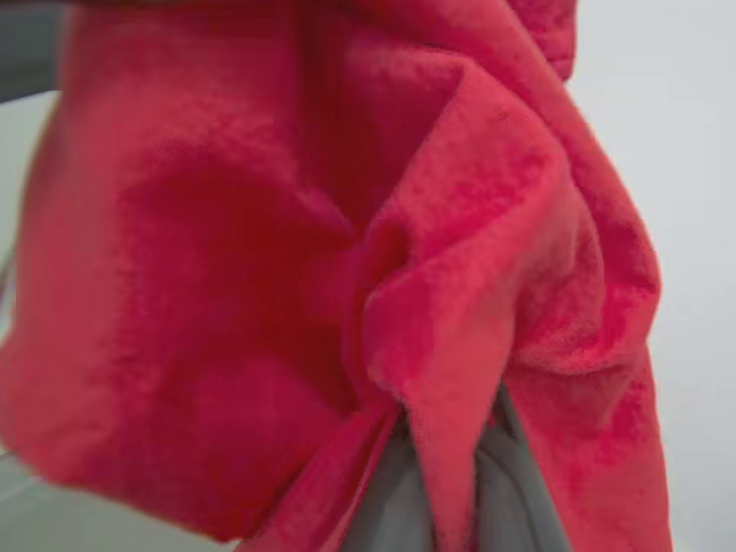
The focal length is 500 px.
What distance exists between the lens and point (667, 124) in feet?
1.576

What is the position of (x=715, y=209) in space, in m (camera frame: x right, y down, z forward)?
(0.360, -0.074, 0.462)

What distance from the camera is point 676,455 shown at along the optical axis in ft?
1.767

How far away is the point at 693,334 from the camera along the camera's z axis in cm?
50.1

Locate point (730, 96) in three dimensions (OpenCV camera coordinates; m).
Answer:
(0.350, -0.180, 0.436)

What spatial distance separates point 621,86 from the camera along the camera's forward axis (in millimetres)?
504

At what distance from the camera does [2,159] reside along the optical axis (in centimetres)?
71.4

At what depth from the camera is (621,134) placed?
513mm

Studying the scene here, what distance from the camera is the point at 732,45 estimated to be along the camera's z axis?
428mm

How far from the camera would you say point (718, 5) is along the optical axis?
1.409 ft

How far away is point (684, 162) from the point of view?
0.475m

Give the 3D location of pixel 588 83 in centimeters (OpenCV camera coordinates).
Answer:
(24.0, -21.3, 52.5)
